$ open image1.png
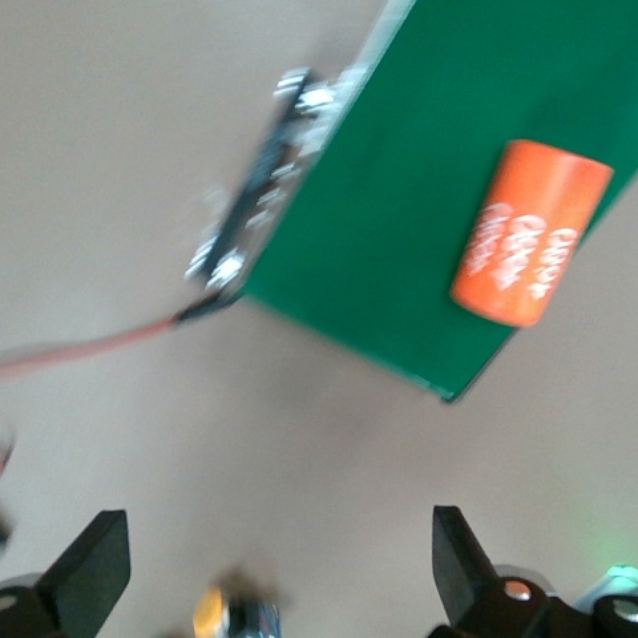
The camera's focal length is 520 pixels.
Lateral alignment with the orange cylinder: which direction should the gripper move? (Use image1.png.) right
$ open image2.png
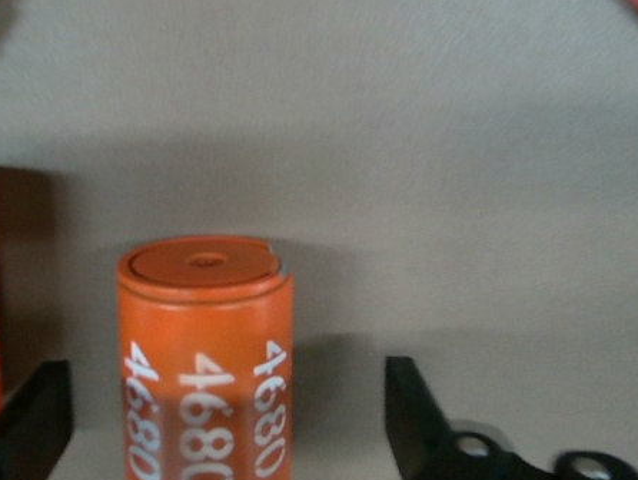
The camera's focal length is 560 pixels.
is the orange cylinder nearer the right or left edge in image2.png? left
